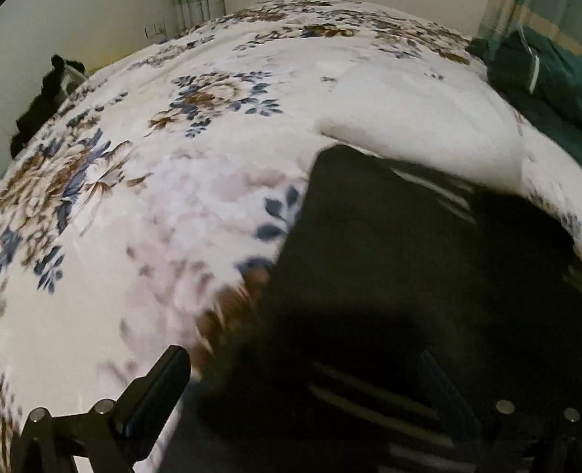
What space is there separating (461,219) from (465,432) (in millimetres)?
253

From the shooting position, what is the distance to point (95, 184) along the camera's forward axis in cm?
28.2

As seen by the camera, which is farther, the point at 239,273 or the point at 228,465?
the point at 239,273

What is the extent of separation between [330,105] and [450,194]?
18.0cm

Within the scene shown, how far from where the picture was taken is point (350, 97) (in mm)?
318

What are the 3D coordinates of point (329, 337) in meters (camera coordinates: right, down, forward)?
(0.028, 0.073, 0.191)

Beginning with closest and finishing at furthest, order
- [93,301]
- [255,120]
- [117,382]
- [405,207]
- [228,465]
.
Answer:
[228,465]
[117,382]
[93,301]
[405,207]
[255,120]

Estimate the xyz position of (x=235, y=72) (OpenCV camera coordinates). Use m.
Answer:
(-0.100, -0.300, 0.430)

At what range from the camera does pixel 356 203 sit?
10.18 inches

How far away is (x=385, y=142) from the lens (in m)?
0.298

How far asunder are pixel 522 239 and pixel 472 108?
0.640 feet

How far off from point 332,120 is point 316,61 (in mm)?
249

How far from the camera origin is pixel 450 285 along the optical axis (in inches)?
8.48

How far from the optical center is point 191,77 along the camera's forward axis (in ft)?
1.397

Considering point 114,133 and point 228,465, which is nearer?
point 228,465

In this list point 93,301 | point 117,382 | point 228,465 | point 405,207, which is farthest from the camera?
point 405,207

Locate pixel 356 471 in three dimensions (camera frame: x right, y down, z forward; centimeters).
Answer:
(4.4, 16.0, 13.5)

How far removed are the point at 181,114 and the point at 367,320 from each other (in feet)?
1.185

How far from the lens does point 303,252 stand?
22.6 cm

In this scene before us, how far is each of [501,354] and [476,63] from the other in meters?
0.808

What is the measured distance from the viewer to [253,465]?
0.137m

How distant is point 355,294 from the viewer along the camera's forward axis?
210 millimetres
